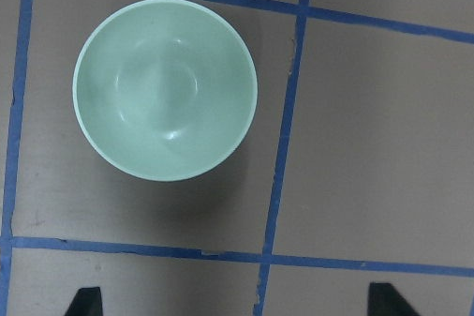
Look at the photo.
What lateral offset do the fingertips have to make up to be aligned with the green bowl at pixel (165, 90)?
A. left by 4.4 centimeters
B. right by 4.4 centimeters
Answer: A. left by 4.4 centimeters
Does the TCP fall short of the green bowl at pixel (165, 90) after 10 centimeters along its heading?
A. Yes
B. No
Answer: A. Yes
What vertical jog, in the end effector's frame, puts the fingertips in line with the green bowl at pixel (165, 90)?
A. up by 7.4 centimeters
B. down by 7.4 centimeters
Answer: A. up by 7.4 centimeters
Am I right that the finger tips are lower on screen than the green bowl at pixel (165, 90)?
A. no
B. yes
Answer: B. yes
